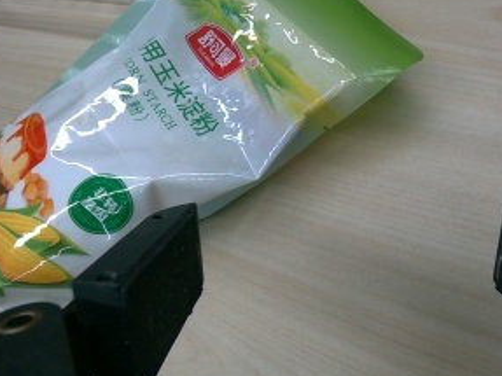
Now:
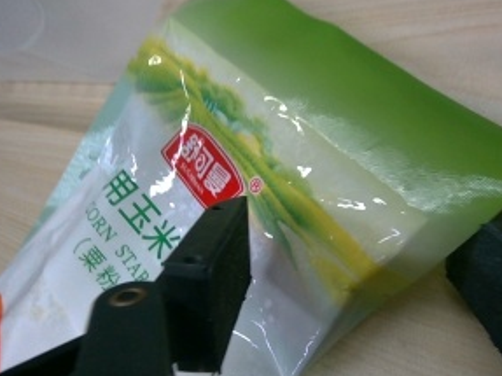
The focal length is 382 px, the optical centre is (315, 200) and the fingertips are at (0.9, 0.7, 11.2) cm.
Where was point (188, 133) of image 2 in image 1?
[206, 29]
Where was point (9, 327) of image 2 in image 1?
[54, 127]
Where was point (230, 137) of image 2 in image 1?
[239, 31]
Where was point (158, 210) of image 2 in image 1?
[177, 73]
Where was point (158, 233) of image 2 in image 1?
[176, 87]
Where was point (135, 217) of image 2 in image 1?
[160, 73]
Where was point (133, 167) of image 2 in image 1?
[164, 40]
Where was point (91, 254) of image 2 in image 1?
[125, 90]
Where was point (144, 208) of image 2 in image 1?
[167, 69]
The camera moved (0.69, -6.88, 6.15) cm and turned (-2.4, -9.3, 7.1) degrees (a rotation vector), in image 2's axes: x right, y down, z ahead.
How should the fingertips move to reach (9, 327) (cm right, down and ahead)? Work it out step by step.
Match in image 1: (54, 127)
Lens distortion: small
Without the rotation = (54, 127) rotated by (2.4, 9.3, -7.1) degrees = (128, 144)
Shift in y = 144 - 327 = -183 px
Pixels from centre = 144 - 200 = -56 px
Depth = (focal length × move down - pixels from centre × move ahead) / shift = (382 × (-6.88) - (-56) × 6.15) / (-183) = (-2628.16 - (-344.4)) / (-183) = -2283.76 / (-183) = 12.5 cm
Right of the camera ≈ -10.2 cm
Down from the camera ≈ 4.2 cm
Offset = (right, down, depth) - fingertips = (-10.2, 4.2, 12.5) - (0.9, 0.7, 11.2) = (-11.1, 3.5, 1.3) cm
Between the fingers? no
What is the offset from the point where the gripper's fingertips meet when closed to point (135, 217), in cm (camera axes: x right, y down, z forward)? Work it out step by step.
Match in image 1: (160, 73)
Lens distortion: small
Without the rotation = (160, 73) rotated by (2.4, 9.3, -7.1) degrees = (212, 78)
Shift in y = 78 - 217 = -139 px
Pixels from centre = 78 - 200 = -122 px
Depth = (focal length × move down - pixels from centre × move ahead) / shift = (382 × (-6.88) - (-122) × 6.15) / (-139) = (-2628.16 - (-750.3)) / (-139) = -1877.86 / (-139) = 13.5 cm
Right of the camera = (x - centre x) × depth / focal length = (135 - 315) × 13.5 / 382 = -6.4 cm
Down from the camera = (y - centre y) × depth / focal length = (217 - 200) × 13.5 / 382 = 0.6 cm
Offset = (right, down, depth) - fingertips = (-6.4, 0.6, 13.5) - (0.9, 0.7, 11.2) = (-7.3, -0.1, 2.3) cm
Between the fingers? no
